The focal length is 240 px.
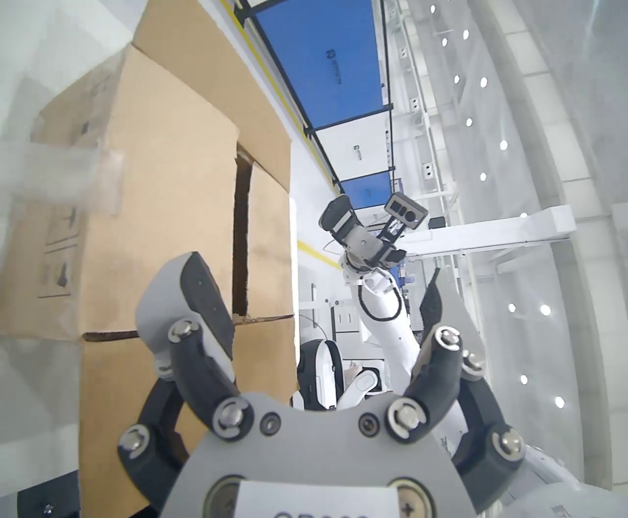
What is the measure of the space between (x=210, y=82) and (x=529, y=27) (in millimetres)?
6229

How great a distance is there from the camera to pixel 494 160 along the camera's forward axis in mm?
4837

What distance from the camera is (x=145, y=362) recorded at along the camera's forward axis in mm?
165

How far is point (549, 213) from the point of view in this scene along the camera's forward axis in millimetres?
3801

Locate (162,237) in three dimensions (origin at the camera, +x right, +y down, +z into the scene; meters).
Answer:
(-0.129, -0.018, 0.187)

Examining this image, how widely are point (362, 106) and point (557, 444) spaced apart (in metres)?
6.760

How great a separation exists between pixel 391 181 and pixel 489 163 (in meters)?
2.474

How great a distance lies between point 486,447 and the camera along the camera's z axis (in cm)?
6.0

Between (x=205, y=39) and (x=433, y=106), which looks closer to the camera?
(x=205, y=39)

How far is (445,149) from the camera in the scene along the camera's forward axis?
5.487 meters

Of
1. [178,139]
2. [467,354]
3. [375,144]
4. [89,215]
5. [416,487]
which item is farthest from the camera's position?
[375,144]

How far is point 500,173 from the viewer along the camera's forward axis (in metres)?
4.785

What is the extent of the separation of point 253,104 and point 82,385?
0.377 meters

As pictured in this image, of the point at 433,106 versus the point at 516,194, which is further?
the point at 433,106

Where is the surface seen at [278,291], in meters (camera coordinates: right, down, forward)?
(-0.068, 0.052, 0.381)

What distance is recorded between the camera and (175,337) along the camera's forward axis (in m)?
0.078

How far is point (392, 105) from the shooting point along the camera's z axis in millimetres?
2829
